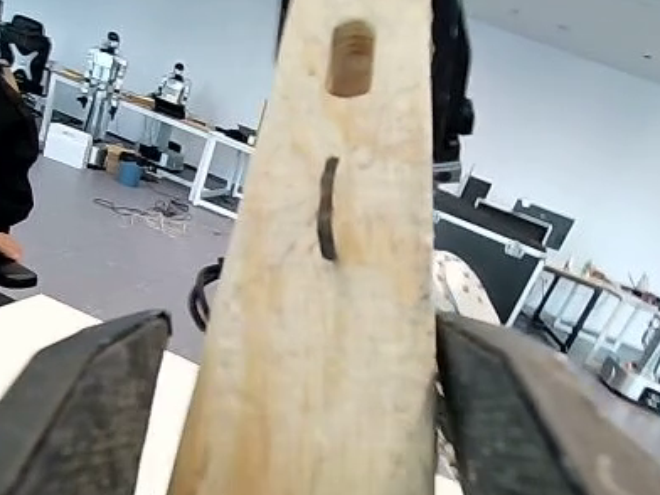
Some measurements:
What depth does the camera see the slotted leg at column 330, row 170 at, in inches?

4.0

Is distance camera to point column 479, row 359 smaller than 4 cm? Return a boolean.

false

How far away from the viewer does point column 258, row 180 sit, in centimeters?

9.9

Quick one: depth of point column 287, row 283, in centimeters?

8.9

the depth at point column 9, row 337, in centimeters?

58.9

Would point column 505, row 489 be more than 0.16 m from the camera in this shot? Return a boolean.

false

